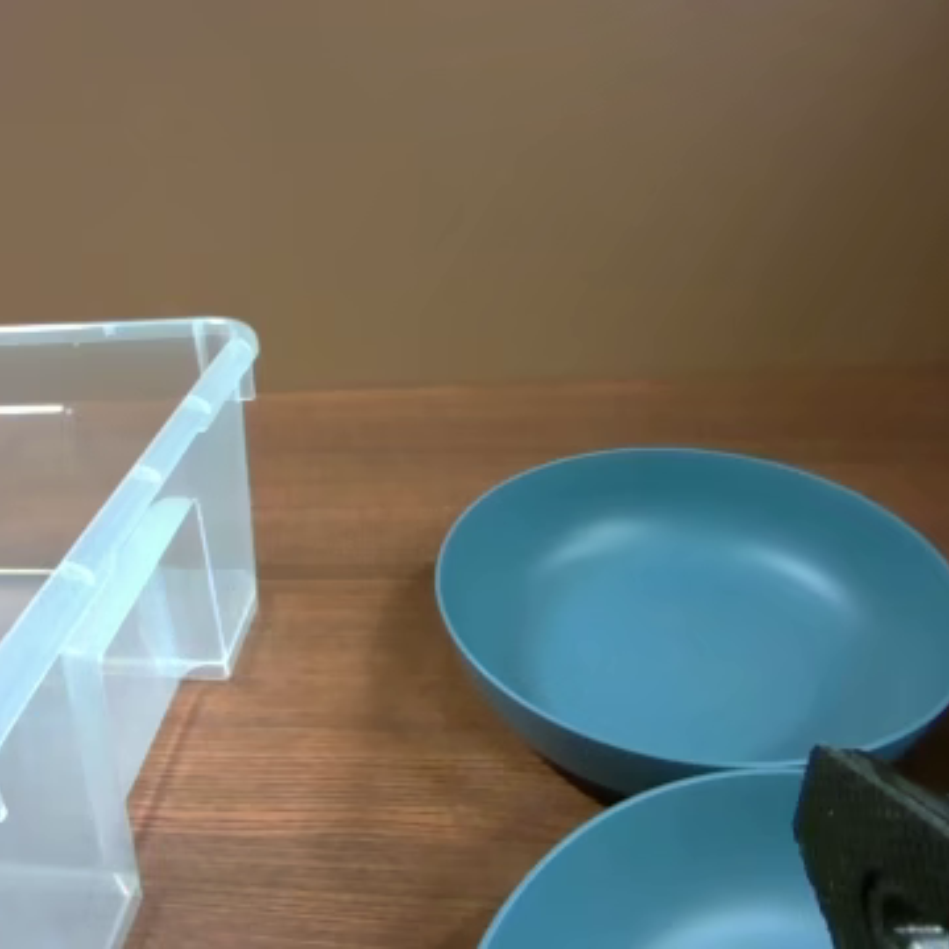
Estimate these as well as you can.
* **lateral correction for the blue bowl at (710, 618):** right
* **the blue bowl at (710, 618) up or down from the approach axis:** down
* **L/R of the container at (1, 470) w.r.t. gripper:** left
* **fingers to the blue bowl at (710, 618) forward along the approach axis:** 25 cm
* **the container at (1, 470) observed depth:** 42 cm
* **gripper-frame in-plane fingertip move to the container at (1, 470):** 20 cm to the left / 10 cm down
